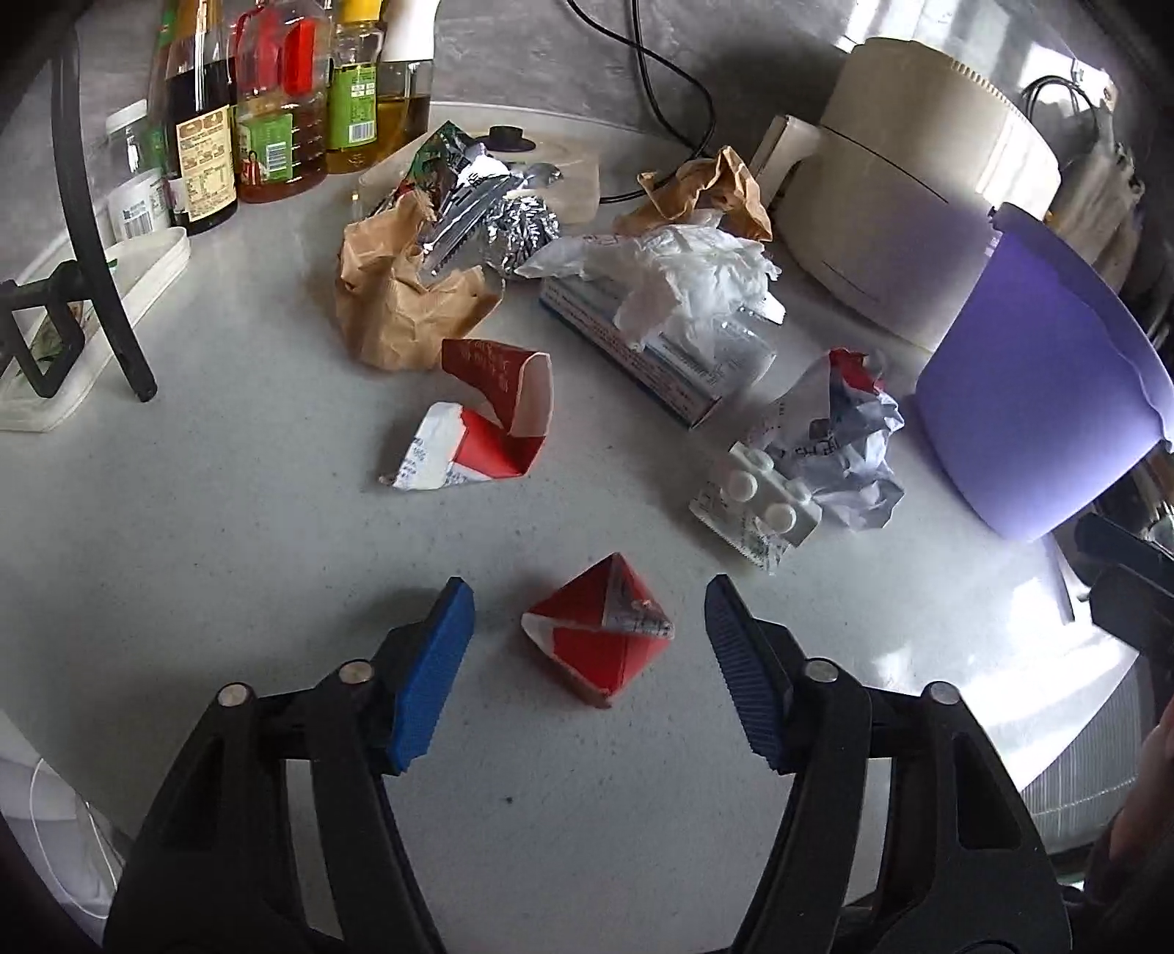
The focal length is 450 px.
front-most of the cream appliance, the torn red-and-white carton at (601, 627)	The torn red-and-white carton.
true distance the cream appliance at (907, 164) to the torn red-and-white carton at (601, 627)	0.363 meters.
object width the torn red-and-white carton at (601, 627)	0.033 meters.
